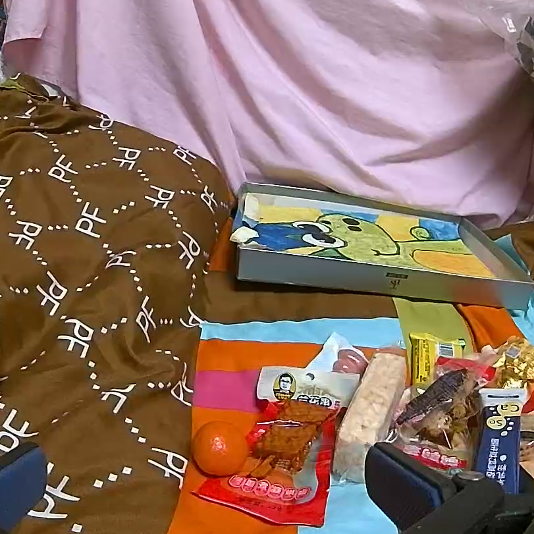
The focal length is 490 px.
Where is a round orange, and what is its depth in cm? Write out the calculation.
Position in the image: (220, 450)
Endpoints: (198, 429), (240, 470)
Size in pixels = √((240 - 198)² + (470 - 429)²) = 59 px
True size ≈ 3.8 cm
Distance from the camera = focal length · true size / size in pixels = 490 · 3.8 / 59 = 31.6 cm
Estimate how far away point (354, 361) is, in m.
0.416
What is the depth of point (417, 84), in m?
0.652
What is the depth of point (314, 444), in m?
0.337
